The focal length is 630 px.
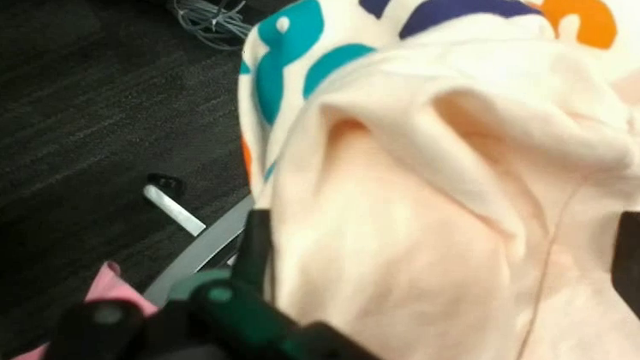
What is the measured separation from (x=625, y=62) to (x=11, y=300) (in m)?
1.224

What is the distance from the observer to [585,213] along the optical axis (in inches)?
6.05

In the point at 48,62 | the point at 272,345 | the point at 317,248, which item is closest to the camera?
the point at 272,345

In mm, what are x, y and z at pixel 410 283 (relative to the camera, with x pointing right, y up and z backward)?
(21, -23, -144)

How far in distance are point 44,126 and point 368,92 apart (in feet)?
3.786

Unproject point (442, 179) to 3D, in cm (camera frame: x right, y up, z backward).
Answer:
(2.8, 0.0, -14.3)

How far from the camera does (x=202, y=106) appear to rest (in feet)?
4.035

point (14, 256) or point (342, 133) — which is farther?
point (14, 256)

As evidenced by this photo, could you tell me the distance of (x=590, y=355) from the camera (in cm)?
16.2

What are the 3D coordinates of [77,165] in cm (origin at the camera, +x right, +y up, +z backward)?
(-45.4, 2.9, -118.7)

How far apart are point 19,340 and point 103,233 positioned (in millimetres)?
242

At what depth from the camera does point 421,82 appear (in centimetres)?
13.7

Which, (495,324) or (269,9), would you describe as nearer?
(495,324)

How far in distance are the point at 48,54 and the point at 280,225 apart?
3.772 ft

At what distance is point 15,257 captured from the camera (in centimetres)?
117.3

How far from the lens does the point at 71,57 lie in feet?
3.827

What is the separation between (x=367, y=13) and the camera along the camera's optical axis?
0.174m

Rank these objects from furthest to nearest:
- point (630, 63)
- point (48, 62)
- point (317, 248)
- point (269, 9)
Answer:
point (48, 62) → point (269, 9) → point (630, 63) → point (317, 248)

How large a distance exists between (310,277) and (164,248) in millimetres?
1145

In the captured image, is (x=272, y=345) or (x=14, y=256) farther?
(x=14, y=256)

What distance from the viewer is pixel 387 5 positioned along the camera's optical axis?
0.172 meters

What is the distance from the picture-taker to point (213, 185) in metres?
1.252
